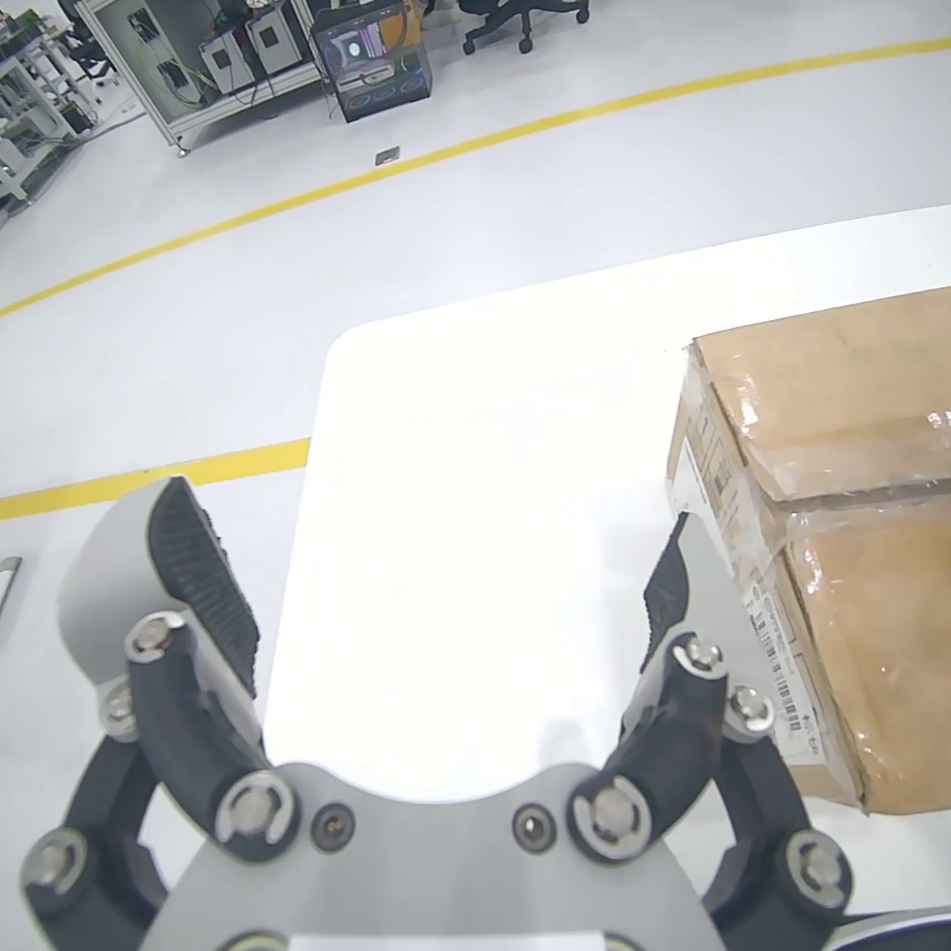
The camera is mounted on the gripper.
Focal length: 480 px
Query: Camera distance of the computer case? In m, please. Use a full sentence.
Result: Looking through the camera, the computer case is about 2.18 meters away.
Query: Kindly provide the distance between the metal-framed cabinet located at (207,47) and the computer case located at (375,62). In m, please. Use a full sentence.
Result: The direct distance between the metal-framed cabinet and the computer case works out to 1.03 meters.
Query: Estimate the camera's range to the metal-framed cabinet. In m, please. Use a full sentence.
Result: The camera is separated from the metal-framed cabinet by 2.38 meters.
Query: Let's figure out how wide the computer case is. In m, please. Tell me briefly.
Result: Measured across, the computer case comes to 0.49 meters.
